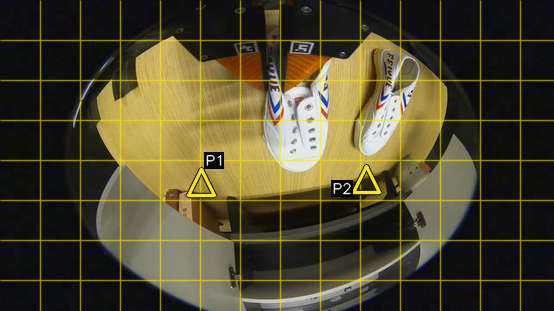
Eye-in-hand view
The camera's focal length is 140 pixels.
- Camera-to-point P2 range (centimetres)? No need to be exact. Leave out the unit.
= 33
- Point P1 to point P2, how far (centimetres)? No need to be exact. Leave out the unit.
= 42
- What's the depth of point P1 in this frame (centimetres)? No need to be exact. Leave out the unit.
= 25
